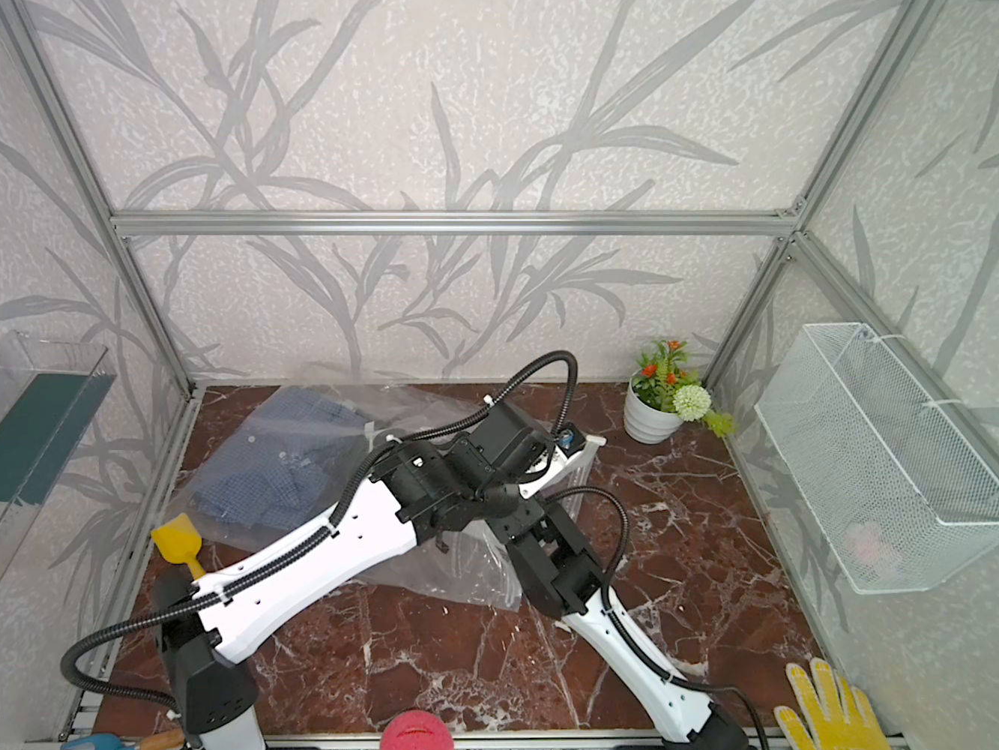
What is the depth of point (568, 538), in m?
0.707
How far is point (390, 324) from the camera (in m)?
1.155
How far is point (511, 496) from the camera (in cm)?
59.6
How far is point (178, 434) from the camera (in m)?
1.178
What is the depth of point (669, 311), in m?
1.138
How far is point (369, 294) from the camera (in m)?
1.103
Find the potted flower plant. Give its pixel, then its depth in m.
(663, 394), 1.026 m
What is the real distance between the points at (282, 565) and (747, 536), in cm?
88.6
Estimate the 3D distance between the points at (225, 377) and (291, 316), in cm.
25.0
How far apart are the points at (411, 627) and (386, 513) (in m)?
0.488
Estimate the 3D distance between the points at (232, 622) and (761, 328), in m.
1.122
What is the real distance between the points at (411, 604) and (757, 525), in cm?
64.9
